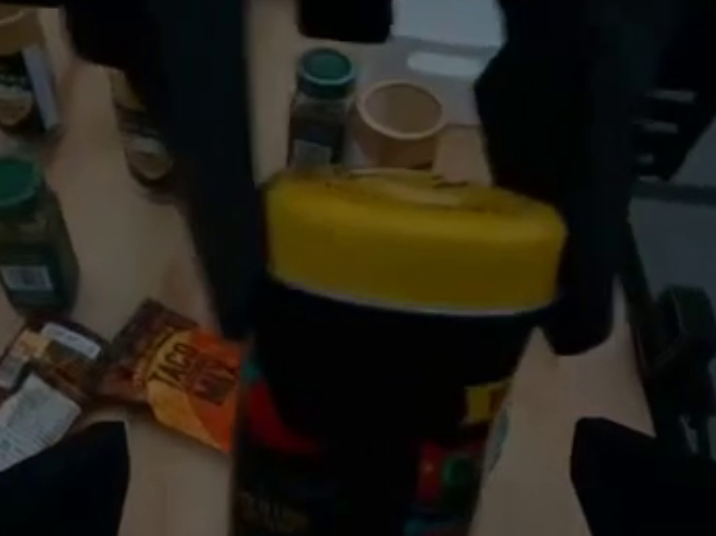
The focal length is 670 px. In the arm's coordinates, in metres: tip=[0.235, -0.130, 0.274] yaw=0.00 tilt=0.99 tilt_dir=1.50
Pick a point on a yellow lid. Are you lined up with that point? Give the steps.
Yellow lid: at (402, 239)
Going straight down, the gripper lands at: (356, 454)
Gap right in the picture ≈ 0.001 m
Gap up in the picture ≈ 0.013 m
Picture right, in the arm's axes = (cos(yaw), sin(yaw)) = (cos(0.00), sin(0.00)) = (1.000, 0.000)
Picture up, in the arm's axes = (-sin(yaw), cos(yaw)) = (0.000, 1.000)
Move = gap right × picture right + gap up × picture up = 0.001 × (1.000, 0.000) + 0.013 × (0.000, 1.000) = (0.001, 0.013) m
Goal = tip + move = (0.235, -0.130) + (0.001, 0.013) = (0.236, -0.117) m
Distance to move = √(0.001² + 0.013²) = 0.013 m
Lined up (within 0.02 m)? 0.013 < 0.02, so yes
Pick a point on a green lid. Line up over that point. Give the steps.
Green lid: at (7, 183)
Going straight down, the gripper lands at: (356, 454)
Gap right in the picture ≈ -0.160 m
Gap up in the picture ≈ 0.249 m
Picture right, in the arm's axes = (cos(yaw), sin(yaw)) = (cos(0.00), sin(0.00)) = (1.000, 0.000)
Picture up, in the arm's axes = (-sin(yaw), cos(yaw)) = (0.000, 1.000)
Move = gap right × picture right + gap up × picture up = -0.160 × (1.000, 0.000) + 0.249 × (0.000, 1.000) = (-0.160, 0.249) m
Goal = tip + move = (0.235, -0.130) + (-0.160, 0.249) = (0.075, 0.119) m
Distance to move = √((-0.160)² + 0.249²) = 0.296 m
Lined up already (within 0.02 m)? 0.296 ≥ 0.02, so no
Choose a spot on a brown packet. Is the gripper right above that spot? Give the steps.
Brown packet: at (15, 414)
Going straight down, the gripper lands at: (356, 454)
Gap right in the picture ≈ -0.153 m
Gap up in the picture ≈ 0.153 m
Picture right, in the arm's axes = (cos(yaw), sin(yaw)) = (cos(0.00), sin(0.00)) = (1.000, 0.000)
Picture up, in the arm's axes = (-sin(yaw), cos(yaw)) = (0.000, 1.000)
Move = gap right × picture right + gap up × picture up = -0.153 × (1.000, 0.000) + 0.153 × (0.000, 1.000) = (-0.153, 0.153) m
Goal = tip + move = (0.235, -0.130) + (-0.153, 0.153) = (0.082, 0.023) m
Distance to move = √((-0.153)² + 0.153²) = 0.216 m
Lined up (within 0.02 m)? 0.216 ≥ 0.02, so no
